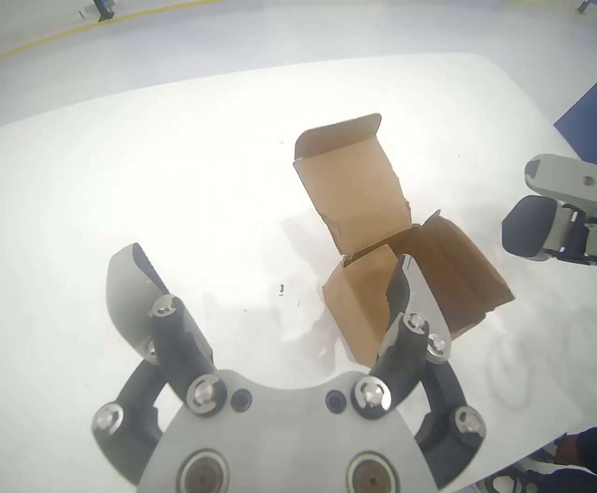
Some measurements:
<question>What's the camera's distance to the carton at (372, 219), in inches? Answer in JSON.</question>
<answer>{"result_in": 6.4}</answer>
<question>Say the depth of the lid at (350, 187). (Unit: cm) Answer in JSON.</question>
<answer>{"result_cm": 16.2}</answer>
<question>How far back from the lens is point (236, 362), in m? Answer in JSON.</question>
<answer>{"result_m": 0.210}</answer>
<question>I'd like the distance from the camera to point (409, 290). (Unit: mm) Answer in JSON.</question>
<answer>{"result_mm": 96}</answer>
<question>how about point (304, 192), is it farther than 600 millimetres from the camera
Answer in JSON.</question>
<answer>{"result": false}</answer>
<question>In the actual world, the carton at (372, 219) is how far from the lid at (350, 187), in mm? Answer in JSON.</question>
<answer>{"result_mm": 28}</answer>
